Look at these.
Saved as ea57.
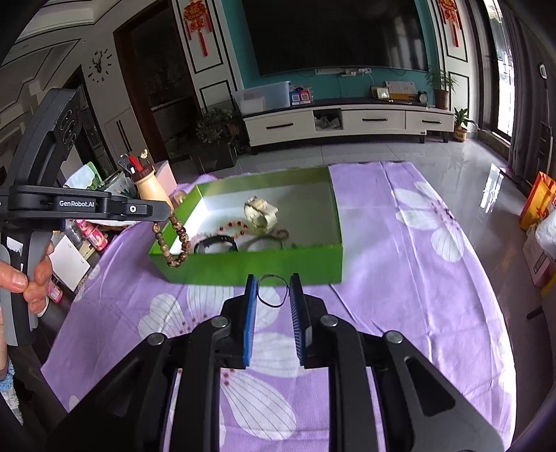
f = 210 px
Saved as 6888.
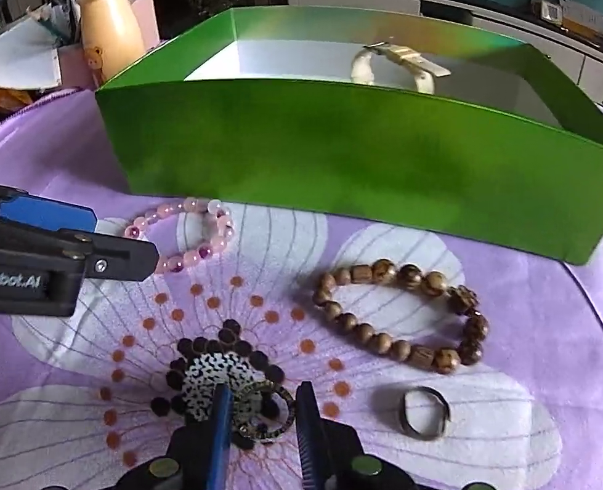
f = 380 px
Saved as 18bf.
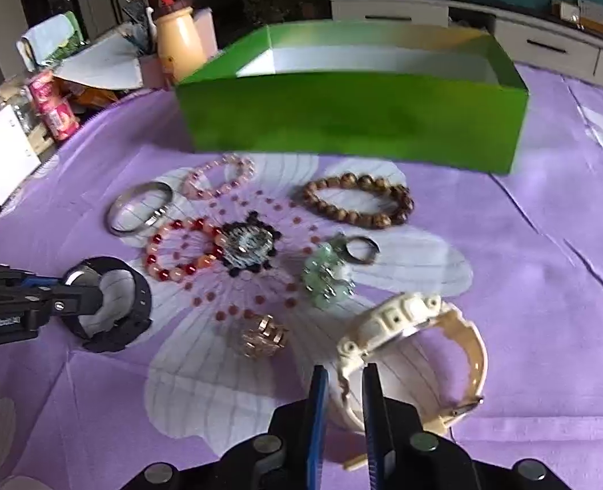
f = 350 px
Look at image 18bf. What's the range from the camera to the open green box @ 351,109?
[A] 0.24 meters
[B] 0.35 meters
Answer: [A] 0.24 meters
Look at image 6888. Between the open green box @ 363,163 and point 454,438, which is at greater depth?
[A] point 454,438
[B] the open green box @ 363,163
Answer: [B] the open green box @ 363,163
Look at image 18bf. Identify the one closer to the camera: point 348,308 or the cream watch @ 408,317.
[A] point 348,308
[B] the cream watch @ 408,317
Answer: [B] the cream watch @ 408,317
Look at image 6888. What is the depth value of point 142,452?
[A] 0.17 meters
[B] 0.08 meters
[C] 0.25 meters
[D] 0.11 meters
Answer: [D] 0.11 meters
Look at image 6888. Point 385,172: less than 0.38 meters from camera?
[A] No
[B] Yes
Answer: [B] Yes
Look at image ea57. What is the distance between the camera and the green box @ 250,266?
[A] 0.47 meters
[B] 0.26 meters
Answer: [B] 0.26 meters
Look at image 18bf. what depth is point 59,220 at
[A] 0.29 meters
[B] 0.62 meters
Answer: [A] 0.29 meters
